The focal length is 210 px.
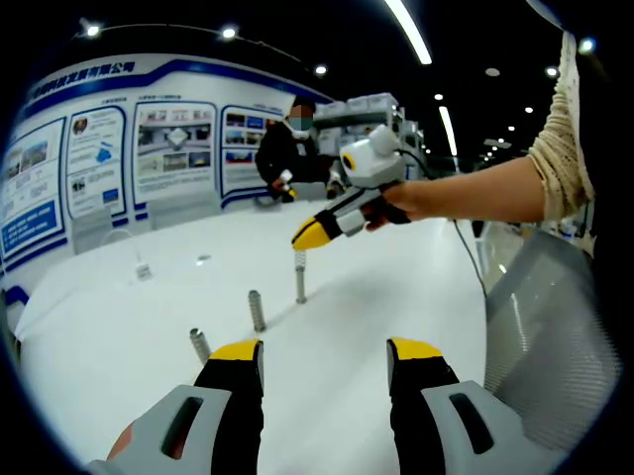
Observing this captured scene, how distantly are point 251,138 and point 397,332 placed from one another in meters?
2.629

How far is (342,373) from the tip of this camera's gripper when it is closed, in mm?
105

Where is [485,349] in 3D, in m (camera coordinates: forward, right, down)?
(0.179, 0.209, 0.136)

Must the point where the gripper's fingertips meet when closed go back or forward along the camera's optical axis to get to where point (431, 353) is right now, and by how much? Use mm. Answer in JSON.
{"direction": "back", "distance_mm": 37}

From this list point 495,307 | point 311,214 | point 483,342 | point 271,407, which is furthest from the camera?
point 311,214

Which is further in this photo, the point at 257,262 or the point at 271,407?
the point at 257,262

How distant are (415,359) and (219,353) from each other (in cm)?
9.1

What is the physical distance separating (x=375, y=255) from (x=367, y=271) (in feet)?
0.313

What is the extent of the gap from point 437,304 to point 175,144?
2.321m

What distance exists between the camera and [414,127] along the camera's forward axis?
3.020 meters

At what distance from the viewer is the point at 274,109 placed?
94.20 inches

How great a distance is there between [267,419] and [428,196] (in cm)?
31.3

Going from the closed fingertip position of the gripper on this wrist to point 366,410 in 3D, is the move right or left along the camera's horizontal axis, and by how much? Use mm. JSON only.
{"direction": "right", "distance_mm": 36}

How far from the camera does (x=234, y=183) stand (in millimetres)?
2235

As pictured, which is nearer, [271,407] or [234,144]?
[271,407]

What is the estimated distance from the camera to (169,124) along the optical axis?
1418mm

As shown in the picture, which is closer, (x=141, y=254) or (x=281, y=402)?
(x=281, y=402)

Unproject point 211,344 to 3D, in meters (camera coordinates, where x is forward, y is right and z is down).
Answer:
(0.213, -0.136, 0.127)

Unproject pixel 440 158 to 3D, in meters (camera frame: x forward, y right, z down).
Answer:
(4.508, 3.084, -2.179)

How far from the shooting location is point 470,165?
13.611 feet

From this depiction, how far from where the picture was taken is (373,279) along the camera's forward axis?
38.3cm

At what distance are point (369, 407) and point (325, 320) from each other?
0.468 feet

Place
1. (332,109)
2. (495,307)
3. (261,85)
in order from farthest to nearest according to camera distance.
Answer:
(332,109) → (261,85) → (495,307)

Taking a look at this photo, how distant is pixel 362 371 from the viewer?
0.611 ft

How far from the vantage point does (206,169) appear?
75.33 inches

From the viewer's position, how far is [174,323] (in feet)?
0.780

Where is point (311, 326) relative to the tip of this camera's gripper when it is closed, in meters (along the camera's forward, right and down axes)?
(0.146, -0.016, 0.051)
